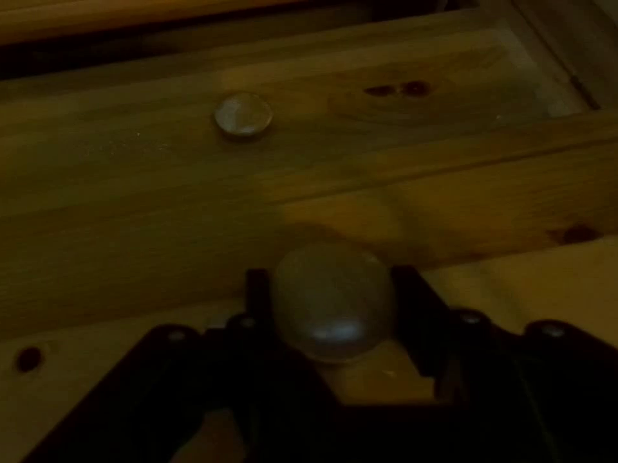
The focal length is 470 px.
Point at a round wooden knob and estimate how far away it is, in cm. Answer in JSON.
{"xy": [333, 293], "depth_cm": 15.5}
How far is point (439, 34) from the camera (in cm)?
43.6
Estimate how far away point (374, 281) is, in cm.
15.8
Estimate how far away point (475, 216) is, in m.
0.20
